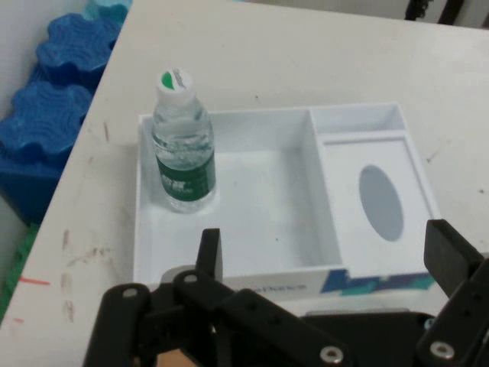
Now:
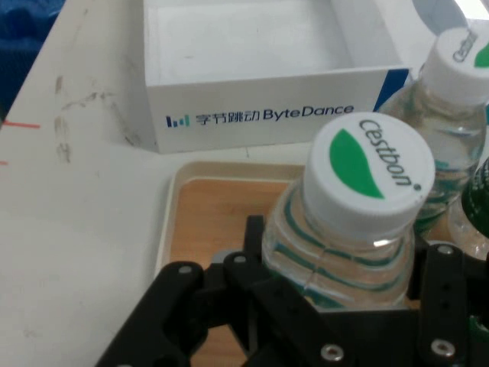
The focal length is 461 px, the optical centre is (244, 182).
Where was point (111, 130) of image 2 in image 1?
[107, 287]
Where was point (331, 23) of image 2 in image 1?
[300, 175]
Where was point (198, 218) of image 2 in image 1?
out of view
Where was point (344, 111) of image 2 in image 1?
[297, 287]
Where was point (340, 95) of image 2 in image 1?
[293, 280]
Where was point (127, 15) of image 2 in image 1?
[126, 164]
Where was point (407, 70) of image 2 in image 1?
[345, 269]
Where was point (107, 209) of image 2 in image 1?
out of view
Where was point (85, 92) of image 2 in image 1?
[88, 247]
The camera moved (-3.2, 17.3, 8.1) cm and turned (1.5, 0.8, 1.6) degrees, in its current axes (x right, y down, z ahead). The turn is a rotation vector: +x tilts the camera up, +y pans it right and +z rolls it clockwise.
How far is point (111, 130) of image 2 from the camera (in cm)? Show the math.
In image 1: (107, 287)
Lens distortion: small
Corrected for the turn = (107, 287) rotated by (-1.5, -0.8, -1.6) degrees = (102, 304)
Parallax in y = 304 - 130 = 174 px
Pixels from centre = 304 - 182 = 122 px
Depth = (focal length × move down - pixels from centre × move ahead) / parallax = (461 × 17.3 - 122 × 8.1) / 174 = (7975.3 - 988.2) / 174 = 6987.1 / 174 = 40.2 cm
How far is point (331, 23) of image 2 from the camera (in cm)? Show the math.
In image 1: (300, 175)
Lens distortion: small
Corrected for the turn = (300, 175) rotated by (-1.5, -0.8, -1.6) degrees = (293, 186)
Parallax in y = 186 - 23 = 163 px
Pixels from centre = 186 - 182 = 4 px
Depth = (focal length × move down - pixels from centre × move ahead) / parallax = (461 × 17.3 - 4 × 8.1) / 163 = (7975.3 - 32.4) / 163 = 7942.9 / 163 = 48.7 cm
